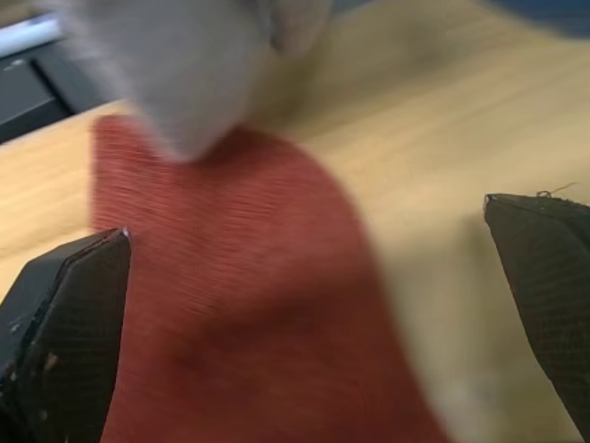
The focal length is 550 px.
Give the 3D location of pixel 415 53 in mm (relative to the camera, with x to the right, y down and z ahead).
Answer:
(31, -44, 143)

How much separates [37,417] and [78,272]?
0.02m

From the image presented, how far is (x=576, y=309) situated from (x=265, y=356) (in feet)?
0.18

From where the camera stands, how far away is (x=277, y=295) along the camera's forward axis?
114 millimetres

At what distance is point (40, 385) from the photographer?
6.6 centimetres

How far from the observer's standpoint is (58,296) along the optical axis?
7.2cm

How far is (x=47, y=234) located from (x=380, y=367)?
82 mm

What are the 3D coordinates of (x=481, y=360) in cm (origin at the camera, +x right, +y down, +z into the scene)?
(3.6, 2.7, 11.0)

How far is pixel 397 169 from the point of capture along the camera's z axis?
0.422 ft

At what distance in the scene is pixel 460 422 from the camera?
0.11 metres

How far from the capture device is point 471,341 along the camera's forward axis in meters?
0.11

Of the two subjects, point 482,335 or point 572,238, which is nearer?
point 572,238

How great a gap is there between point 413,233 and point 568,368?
0.149ft

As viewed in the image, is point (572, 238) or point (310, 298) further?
point (310, 298)

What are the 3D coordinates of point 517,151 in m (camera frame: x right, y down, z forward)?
(0.052, -0.016, 0.129)

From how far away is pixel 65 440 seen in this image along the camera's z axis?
0.07 metres

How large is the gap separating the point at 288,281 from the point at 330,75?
0.06m

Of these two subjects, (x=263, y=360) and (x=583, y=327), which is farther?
(x=263, y=360)

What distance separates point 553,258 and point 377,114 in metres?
0.06

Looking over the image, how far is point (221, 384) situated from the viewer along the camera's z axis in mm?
106

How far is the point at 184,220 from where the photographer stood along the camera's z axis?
4.70 inches
